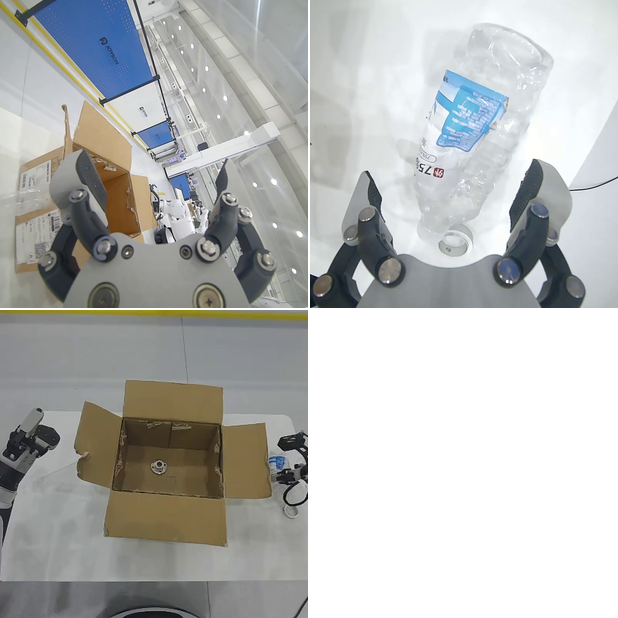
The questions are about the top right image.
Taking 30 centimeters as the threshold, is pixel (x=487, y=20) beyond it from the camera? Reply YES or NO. NO
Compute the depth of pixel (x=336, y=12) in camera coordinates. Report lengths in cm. 12.1 centimeters
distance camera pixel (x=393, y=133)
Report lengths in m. 0.158 meters
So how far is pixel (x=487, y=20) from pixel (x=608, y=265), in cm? 149.2 centimeters
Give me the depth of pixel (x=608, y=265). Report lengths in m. 0.982 meters
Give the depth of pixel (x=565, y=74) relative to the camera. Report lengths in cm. 13.1 centimeters
